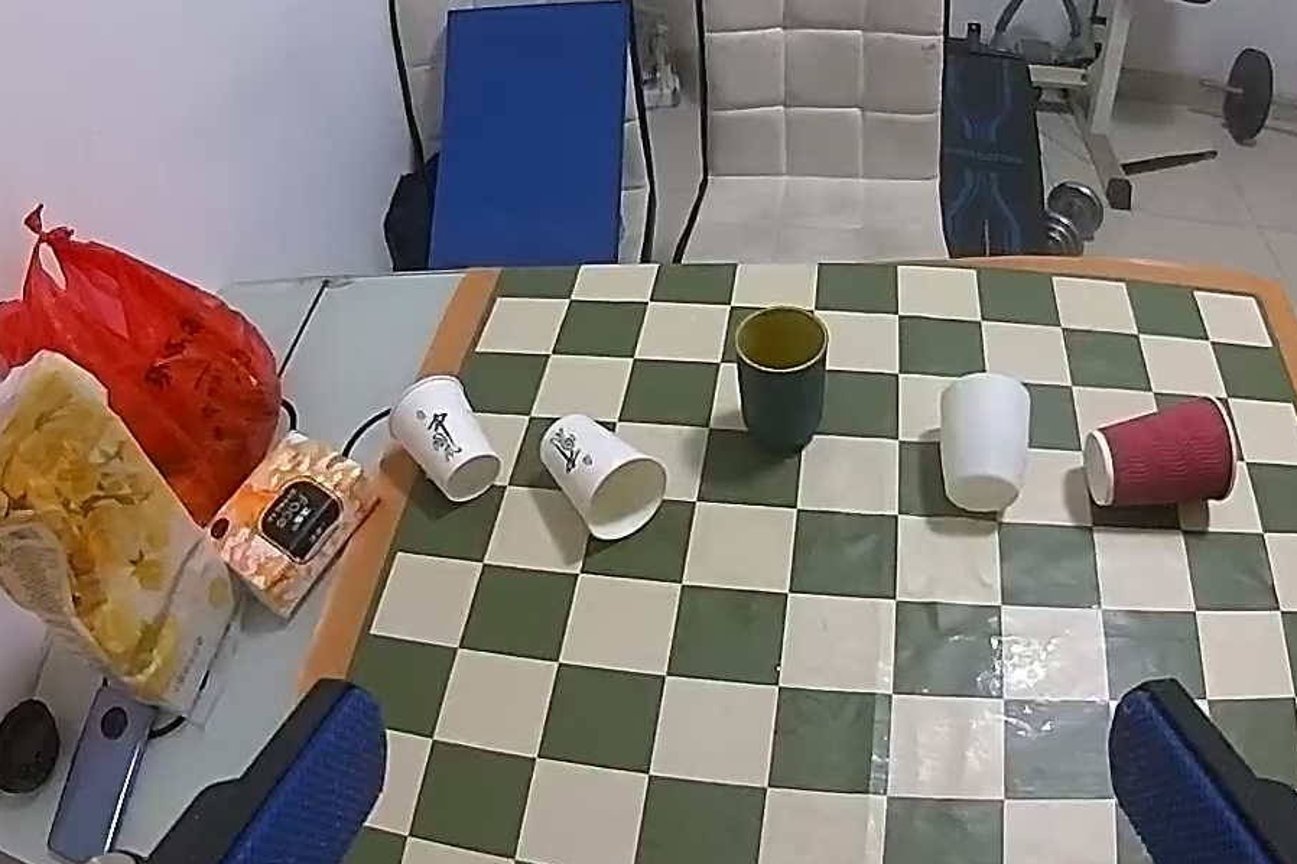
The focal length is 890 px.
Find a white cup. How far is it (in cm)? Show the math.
Position in the image: (981, 442)
Endpoints: (985, 372), (985, 516)
Apparent size = 516 - 372 = 144 px
True size ~ 11.4 cm
Distance from the camera = focal length * true size / apparent size = 890 * 11.4 / 144 = 70.5 cm
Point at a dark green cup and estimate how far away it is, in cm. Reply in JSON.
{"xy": [780, 376], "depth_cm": 66.6}
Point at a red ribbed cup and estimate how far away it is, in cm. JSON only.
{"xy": [1159, 450], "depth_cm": 63.9}
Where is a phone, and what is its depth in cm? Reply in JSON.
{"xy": [94, 773], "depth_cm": 54.7}
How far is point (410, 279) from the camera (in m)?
0.913
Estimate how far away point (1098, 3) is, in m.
2.095
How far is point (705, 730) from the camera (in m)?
0.591
